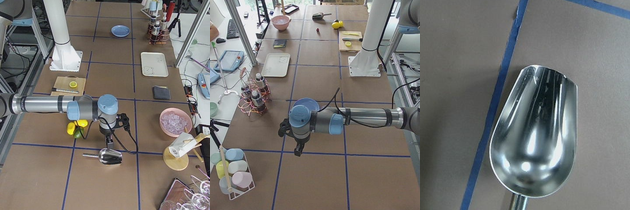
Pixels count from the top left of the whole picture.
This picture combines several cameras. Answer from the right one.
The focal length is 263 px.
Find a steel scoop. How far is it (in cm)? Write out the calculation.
Position in the image: (536, 129)
Opposite edges: (532, 197), (533, 64)
Size in pixels = sqrt((533 - 532)^2 + (197 - 64)^2) = 133 px
Actual size ≈ 15.5 cm
Depth = focal length * actual size / size in pixels = 263 * 15.5 / 133 = 30.7 cm
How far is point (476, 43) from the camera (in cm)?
32.5
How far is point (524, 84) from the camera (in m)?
0.315
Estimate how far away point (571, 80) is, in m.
0.325
